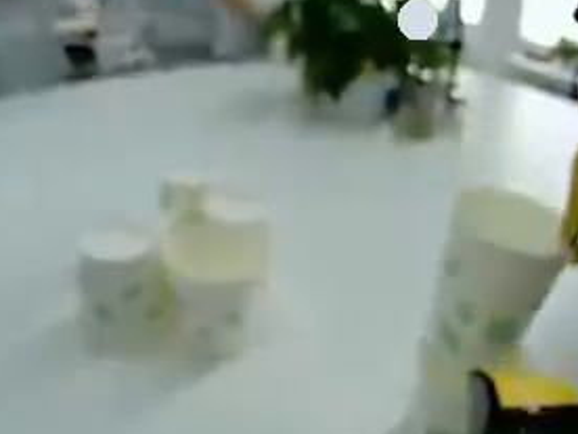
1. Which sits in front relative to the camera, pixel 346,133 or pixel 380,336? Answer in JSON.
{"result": "pixel 380,336"}
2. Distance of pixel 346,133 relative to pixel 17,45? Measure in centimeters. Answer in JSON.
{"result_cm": 82.7}
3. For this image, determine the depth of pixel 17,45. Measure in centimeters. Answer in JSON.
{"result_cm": 90.5}
